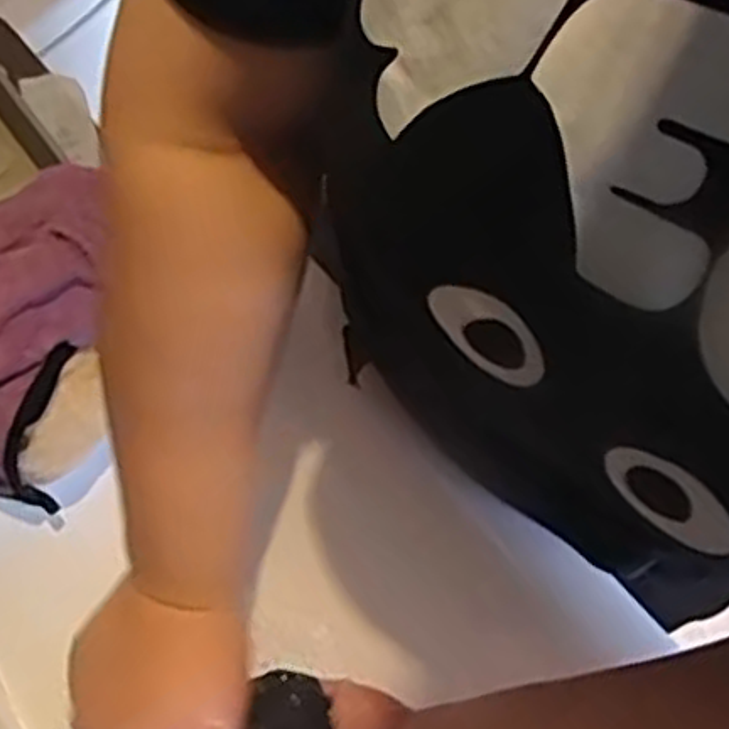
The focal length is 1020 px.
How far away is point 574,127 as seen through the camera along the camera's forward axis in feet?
0.736

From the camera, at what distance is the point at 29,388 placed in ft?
1.683

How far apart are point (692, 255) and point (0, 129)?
569mm

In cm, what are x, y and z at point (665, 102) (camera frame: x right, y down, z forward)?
(6.2, -5.5, 21.5)

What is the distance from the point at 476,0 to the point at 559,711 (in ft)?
1.000

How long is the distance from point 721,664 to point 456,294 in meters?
0.211

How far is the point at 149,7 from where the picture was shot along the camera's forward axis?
1.037 feet

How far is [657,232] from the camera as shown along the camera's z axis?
228mm

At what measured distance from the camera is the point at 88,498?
612 millimetres

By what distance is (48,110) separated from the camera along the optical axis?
75.1cm

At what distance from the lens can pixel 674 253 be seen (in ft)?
0.751

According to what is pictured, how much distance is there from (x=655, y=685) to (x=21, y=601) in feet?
1.160

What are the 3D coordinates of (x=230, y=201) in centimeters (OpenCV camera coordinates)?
(-4.8, -5.8, 35.4)

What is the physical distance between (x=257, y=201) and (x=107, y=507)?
321mm

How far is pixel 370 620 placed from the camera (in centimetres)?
57.9

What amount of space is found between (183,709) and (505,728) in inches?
5.43

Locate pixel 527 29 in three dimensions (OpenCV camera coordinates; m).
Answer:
(0.035, -0.073, 0.220)

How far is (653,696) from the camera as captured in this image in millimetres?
410
